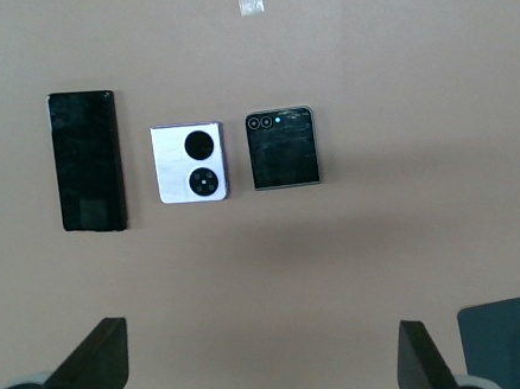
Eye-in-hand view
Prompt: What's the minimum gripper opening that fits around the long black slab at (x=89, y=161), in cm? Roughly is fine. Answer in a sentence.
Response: To fit around the long black slab at (x=89, y=161), the fingers should spread 7 centimeters.

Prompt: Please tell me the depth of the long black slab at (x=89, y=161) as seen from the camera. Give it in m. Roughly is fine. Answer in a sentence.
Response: In this image, the depth of the long black slab at (x=89, y=161) is roughly 0.50 meters.

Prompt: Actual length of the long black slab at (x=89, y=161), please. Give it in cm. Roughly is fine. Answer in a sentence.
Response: The maximum extent of the long black slab at (x=89, y=161) is roughly 16 centimeters.

